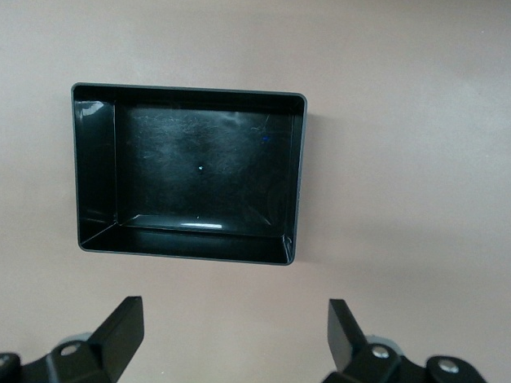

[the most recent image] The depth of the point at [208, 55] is 20.0 inches.
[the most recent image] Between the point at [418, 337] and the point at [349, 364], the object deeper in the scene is the point at [418, 337].
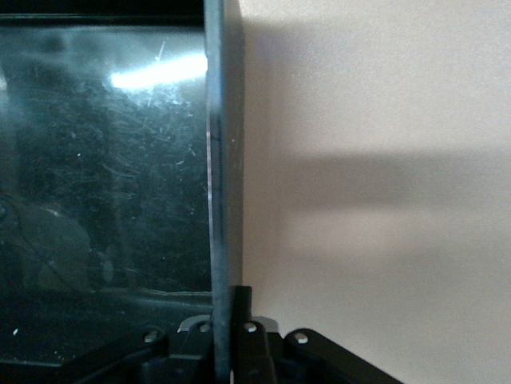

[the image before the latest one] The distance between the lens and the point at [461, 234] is 20.9 inches.
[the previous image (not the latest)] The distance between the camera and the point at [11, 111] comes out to 21.3 inches.
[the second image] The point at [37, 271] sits 7.9 inches from the camera.
